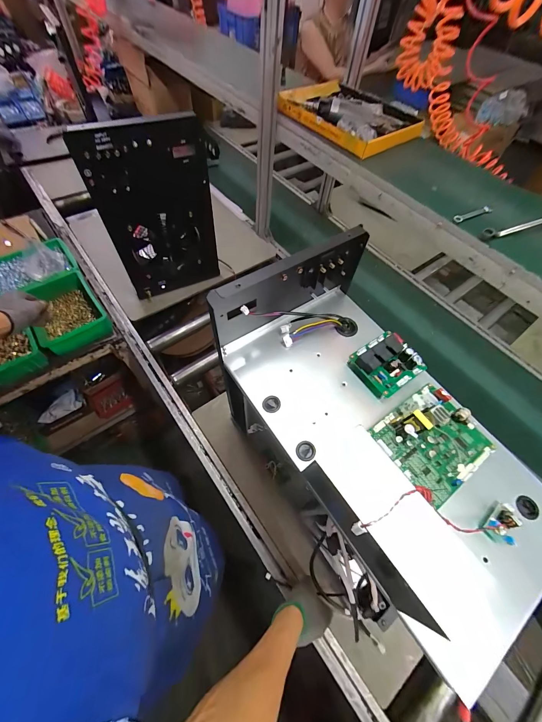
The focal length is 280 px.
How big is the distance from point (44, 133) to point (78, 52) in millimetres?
499

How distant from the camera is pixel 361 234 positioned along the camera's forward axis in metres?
0.440

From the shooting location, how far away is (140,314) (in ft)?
3.013

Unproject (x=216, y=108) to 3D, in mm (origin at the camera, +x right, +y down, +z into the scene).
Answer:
(-318, -1480, 1650)

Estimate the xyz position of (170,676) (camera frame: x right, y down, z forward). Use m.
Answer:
(-0.132, 0.415, 0.370)

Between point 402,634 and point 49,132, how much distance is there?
229.5 cm

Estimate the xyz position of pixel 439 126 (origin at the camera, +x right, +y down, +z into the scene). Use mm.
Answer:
(646, -904, 1082)

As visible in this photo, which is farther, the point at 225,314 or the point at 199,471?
the point at 199,471

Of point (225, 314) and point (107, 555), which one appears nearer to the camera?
point (107, 555)

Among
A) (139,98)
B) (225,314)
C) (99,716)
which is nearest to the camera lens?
(99,716)

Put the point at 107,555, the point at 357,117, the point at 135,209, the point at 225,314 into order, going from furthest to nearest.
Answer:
the point at 357,117 → the point at 135,209 → the point at 225,314 → the point at 107,555

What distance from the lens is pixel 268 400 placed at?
452 millimetres

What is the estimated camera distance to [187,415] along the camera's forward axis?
2.513ft

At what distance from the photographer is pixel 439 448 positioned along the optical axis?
1.341ft

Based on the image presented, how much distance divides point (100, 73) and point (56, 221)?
97.8cm

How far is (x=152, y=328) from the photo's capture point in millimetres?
1112

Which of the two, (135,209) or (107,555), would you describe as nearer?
(107,555)

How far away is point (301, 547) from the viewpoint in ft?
2.035

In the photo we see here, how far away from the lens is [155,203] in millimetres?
698

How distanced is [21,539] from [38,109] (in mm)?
2027

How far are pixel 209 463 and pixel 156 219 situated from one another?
65.4 cm

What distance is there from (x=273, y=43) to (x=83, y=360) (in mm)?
986

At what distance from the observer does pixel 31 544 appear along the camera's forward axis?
0.202 meters
